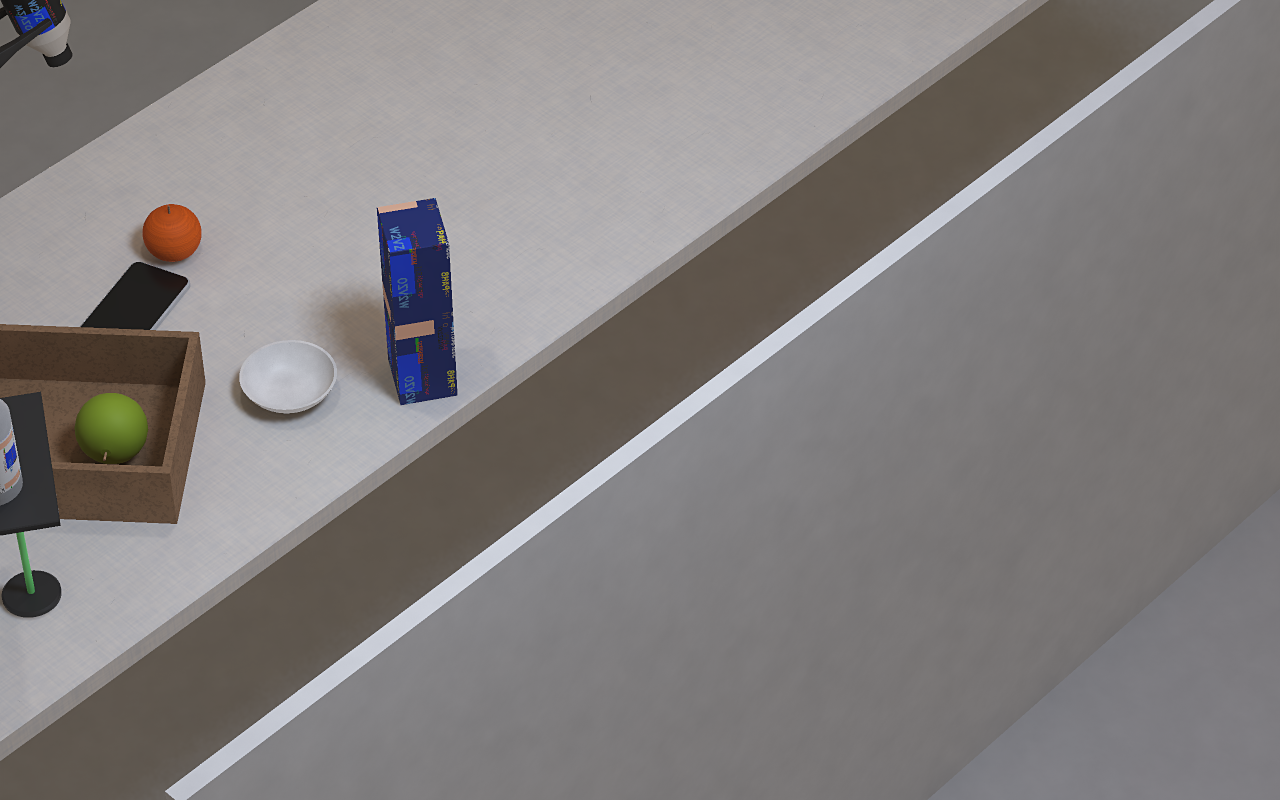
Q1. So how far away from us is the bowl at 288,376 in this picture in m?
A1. 3.7 m

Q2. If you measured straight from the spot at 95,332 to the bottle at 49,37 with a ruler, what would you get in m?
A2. 0.4 m

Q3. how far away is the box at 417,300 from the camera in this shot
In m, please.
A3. 3.5 m

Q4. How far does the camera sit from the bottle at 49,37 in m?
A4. 3.8 m

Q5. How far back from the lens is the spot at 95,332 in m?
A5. 3.6 m

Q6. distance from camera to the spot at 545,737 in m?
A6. 3.4 m

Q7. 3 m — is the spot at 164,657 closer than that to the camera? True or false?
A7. false

